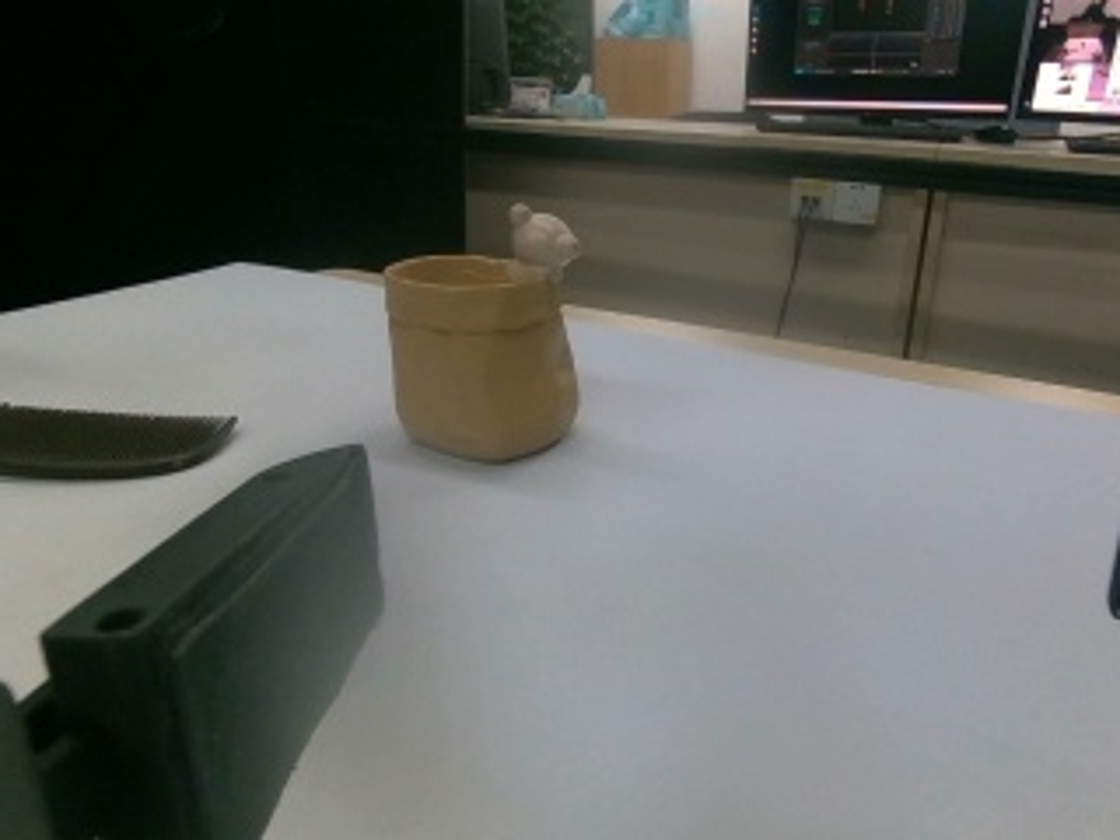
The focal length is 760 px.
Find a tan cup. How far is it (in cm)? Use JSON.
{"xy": [481, 351], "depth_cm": 31.5}
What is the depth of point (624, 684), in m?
0.214
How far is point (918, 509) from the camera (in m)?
0.307
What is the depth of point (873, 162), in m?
1.380
